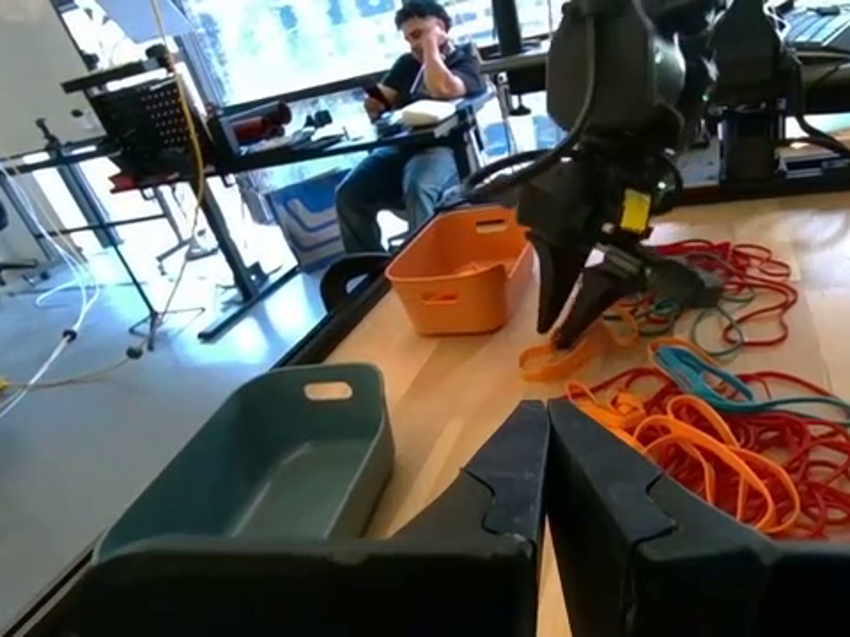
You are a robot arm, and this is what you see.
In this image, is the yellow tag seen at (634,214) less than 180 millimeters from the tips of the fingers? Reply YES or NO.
NO

